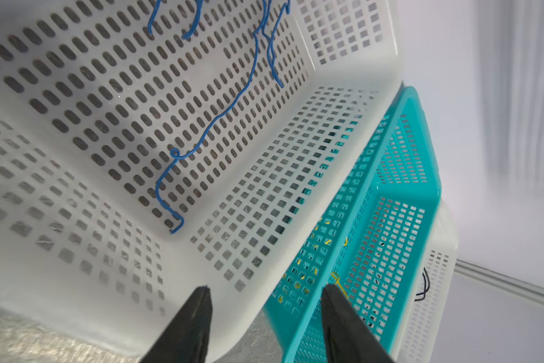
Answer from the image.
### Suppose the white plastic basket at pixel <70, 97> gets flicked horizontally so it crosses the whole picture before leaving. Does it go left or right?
Right

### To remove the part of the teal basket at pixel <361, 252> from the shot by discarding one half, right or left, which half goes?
Right

